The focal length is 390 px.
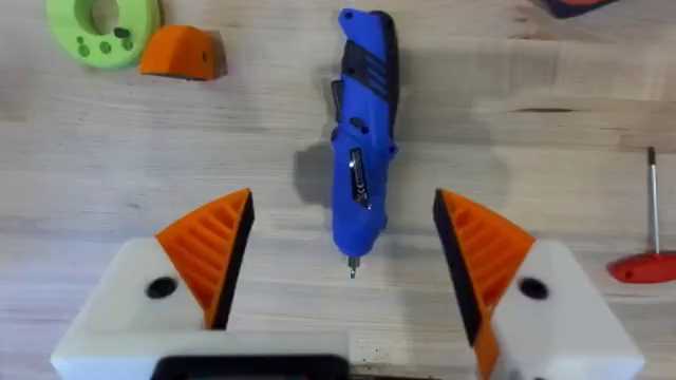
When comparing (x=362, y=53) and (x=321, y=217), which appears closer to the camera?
(x=362, y=53)

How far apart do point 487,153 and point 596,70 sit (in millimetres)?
112

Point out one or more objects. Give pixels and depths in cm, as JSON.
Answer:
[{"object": "screwdriver", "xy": [359, 126], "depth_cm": 30.7}]

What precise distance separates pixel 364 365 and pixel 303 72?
0.298 m

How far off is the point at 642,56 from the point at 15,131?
0.560 meters

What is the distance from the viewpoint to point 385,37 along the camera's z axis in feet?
0.972

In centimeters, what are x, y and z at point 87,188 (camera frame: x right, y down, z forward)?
(-24.4, 0.4, 36.7)

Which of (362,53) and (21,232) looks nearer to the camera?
(362,53)

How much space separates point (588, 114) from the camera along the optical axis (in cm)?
33.6

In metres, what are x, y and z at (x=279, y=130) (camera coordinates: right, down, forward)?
(-0.057, -0.049, 0.349)

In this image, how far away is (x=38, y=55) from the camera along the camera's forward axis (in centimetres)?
34.1

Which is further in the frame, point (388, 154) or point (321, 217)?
point (321, 217)

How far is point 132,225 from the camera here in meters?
0.374

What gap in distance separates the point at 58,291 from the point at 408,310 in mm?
355

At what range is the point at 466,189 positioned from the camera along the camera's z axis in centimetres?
35.5

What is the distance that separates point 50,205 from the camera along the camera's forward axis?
14.66 inches

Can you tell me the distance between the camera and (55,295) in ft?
1.293

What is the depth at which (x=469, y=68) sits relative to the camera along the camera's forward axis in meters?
0.331
